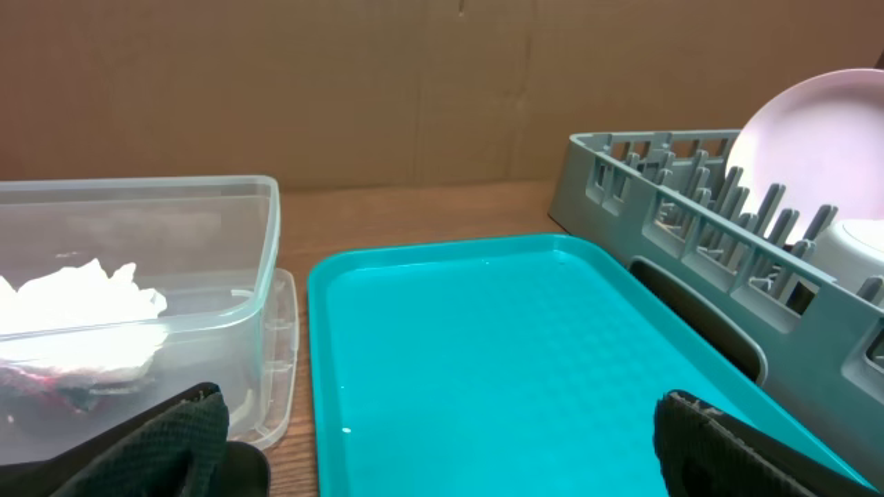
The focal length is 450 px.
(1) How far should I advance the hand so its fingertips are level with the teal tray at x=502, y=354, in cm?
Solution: 20.8 cm along the approach axis.
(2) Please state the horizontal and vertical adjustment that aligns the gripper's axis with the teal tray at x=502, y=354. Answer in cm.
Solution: Move the gripper 4.6 cm to the right and 15.5 cm down.
